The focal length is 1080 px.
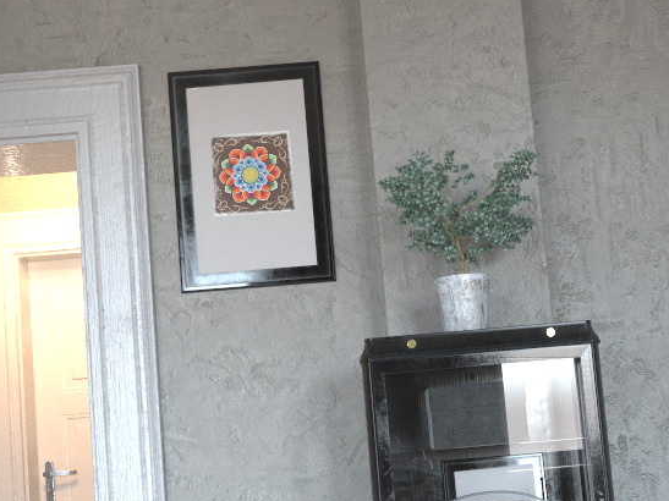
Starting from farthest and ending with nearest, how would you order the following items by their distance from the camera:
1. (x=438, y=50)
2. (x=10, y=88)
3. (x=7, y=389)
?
(x=7, y=389) > (x=10, y=88) > (x=438, y=50)

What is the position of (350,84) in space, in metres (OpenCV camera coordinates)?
(0.05, -0.50, 3.33)

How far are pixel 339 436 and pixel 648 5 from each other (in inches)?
63.9

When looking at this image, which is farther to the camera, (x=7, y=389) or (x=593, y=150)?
(x=7, y=389)

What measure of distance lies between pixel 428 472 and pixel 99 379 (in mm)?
1144

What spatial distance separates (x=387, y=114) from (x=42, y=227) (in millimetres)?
2557

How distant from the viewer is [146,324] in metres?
3.22

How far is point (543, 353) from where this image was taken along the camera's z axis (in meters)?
2.55

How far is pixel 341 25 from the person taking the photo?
336 centimetres

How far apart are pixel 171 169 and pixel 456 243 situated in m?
1.00

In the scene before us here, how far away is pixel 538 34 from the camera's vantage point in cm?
333

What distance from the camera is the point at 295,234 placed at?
3256 millimetres

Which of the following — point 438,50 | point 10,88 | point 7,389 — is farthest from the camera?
point 7,389

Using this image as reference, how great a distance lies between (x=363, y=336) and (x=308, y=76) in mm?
809

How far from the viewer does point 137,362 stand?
10.5ft

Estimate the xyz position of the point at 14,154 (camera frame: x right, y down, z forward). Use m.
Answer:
(-0.99, -0.29, 3.46)

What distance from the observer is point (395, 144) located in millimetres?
3088

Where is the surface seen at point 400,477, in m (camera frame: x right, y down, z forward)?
(0.16, 0.53, 2.52)

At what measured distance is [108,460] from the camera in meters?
3.15

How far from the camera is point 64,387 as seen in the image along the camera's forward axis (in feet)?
17.1

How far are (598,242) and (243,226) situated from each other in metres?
1.06

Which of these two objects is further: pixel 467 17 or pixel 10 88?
pixel 10 88
